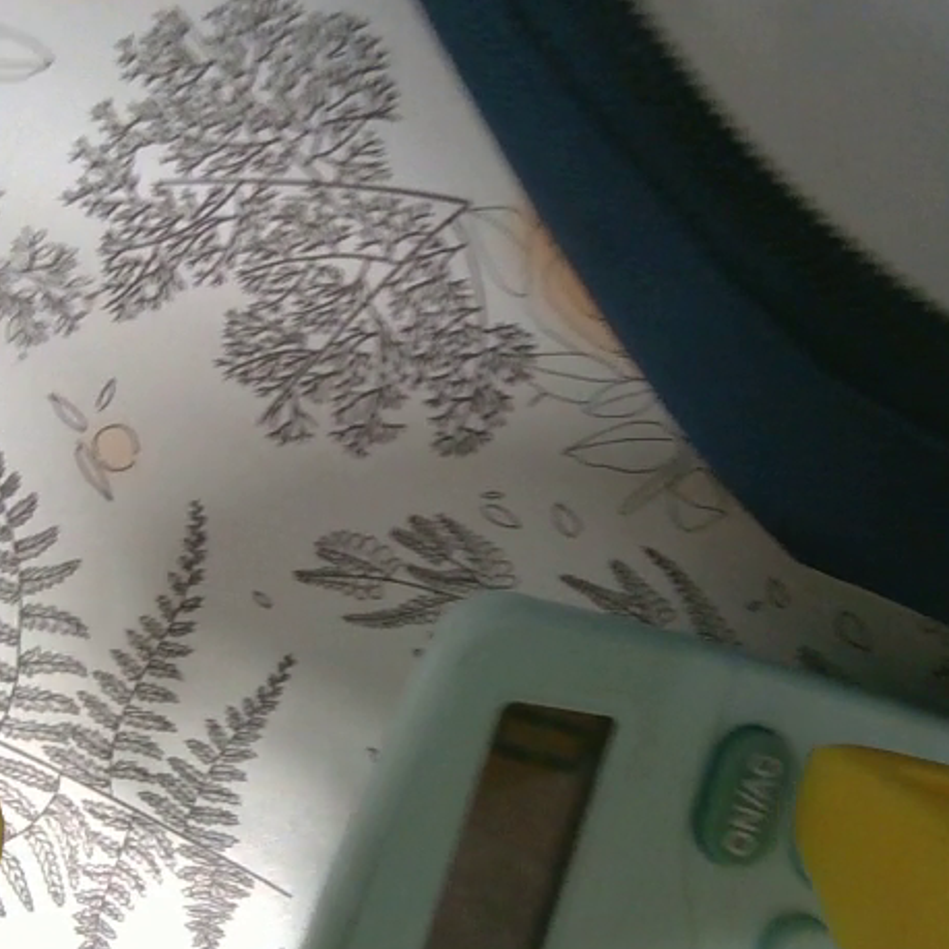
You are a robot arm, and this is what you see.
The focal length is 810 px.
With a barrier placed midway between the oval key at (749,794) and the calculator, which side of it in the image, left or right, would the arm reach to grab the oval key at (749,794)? right
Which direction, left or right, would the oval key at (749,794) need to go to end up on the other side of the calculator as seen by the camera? left
